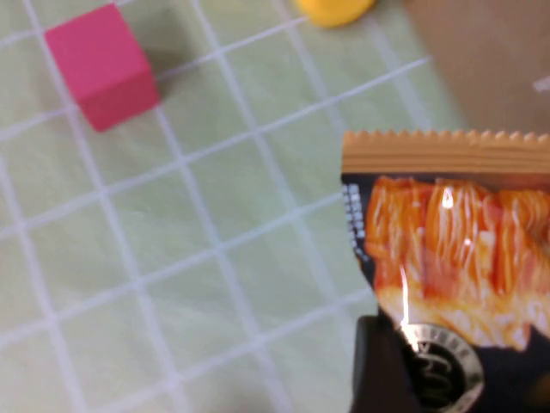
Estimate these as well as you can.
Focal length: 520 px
(1) Camera-wise, pixel (549, 298) or pixel (296, 282), which is closer?
Solution: pixel (549, 298)
(2) Tell me if pixel (386, 387) is nearer to the camera than 2.3 inches. Reply YES or NO.
Solution: NO
(3) In this picture, how far from the camera is pixel (164, 176)? I need it in inches. Round it.
Solution: about 10 inches
(4) What's the length of the vector from pixel (549, 298) to pixel (315, 311)? I need it in inches. Round it.
Solution: about 6 inches
